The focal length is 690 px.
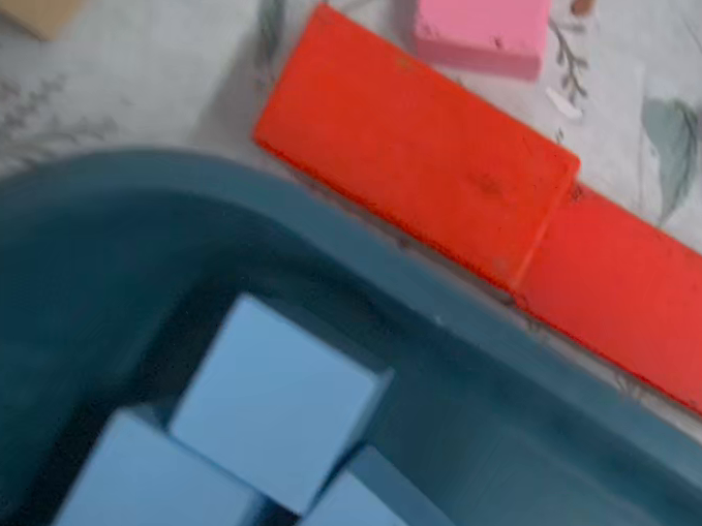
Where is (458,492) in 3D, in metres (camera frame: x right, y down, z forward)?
(0.024, 0.048, 0.150)

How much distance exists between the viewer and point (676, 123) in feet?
0.48

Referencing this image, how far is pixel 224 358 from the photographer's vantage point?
13.3 cm

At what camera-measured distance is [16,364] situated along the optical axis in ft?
0.45

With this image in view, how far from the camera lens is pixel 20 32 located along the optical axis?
0.18 meters

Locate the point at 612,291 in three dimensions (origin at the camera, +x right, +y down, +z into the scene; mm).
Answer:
(52, 5, 133)

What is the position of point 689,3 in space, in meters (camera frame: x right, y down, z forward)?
(0.075, -0.054, 0.149)

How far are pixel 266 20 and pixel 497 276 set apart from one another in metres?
0.08

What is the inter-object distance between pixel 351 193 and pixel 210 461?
52 mm

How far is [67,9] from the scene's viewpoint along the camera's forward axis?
6.83 inches

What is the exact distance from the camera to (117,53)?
17.5 cm

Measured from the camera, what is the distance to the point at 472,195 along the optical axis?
12.8 centimetres

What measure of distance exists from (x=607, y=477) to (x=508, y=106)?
0.08 metres

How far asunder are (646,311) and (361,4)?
89 millimetres

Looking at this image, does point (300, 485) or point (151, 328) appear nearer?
point (300, 485)

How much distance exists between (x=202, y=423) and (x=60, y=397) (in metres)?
0.04

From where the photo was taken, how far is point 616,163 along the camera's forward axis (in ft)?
0.49

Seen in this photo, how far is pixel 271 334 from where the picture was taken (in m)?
0.13

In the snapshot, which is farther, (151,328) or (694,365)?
(151,328)

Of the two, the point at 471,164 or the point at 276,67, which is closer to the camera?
the point at 471,164
